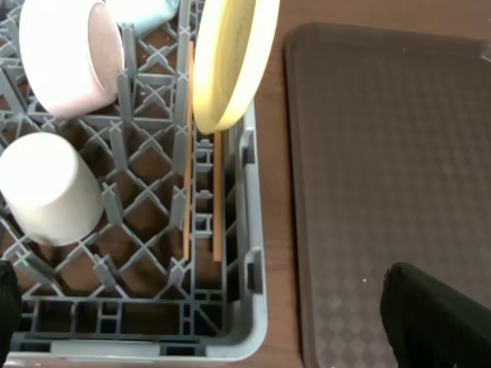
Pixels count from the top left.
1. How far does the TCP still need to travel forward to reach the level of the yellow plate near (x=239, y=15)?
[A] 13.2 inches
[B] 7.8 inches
A
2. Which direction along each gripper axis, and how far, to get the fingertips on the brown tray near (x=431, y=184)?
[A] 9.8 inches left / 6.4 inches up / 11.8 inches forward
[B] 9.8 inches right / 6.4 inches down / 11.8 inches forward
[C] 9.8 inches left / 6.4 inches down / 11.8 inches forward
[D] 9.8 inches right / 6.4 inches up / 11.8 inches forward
B
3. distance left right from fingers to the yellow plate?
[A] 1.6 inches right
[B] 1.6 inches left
A
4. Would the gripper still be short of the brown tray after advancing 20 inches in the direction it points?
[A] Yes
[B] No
B
